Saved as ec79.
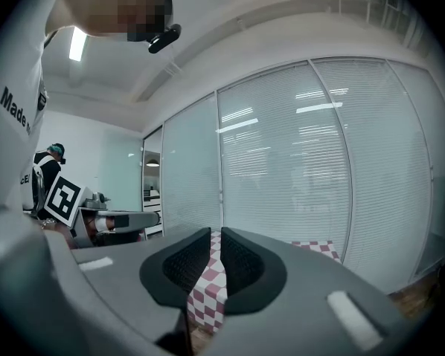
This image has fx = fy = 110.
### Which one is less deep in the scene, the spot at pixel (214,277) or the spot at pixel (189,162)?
The spot at pixel (214,277)

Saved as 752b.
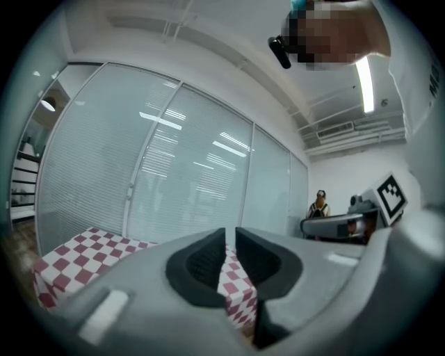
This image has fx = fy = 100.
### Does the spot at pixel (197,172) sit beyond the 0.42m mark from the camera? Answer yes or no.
Yes

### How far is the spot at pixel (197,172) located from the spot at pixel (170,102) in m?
0.82m

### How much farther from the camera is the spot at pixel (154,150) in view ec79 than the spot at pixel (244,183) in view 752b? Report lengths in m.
0.96m

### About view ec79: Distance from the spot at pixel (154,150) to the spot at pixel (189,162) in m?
1.48m

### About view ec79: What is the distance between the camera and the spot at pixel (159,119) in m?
1.90m

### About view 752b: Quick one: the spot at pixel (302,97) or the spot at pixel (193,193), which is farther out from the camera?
The spot at pixel (302,97)

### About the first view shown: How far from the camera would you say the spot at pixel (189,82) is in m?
1.52m

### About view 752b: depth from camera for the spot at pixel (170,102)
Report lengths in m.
0.91m

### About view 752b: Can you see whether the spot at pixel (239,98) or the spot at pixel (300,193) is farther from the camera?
The spot at pixel (300,193)

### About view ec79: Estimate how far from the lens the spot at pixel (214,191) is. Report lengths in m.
1.21m

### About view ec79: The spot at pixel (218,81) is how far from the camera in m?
1.24m

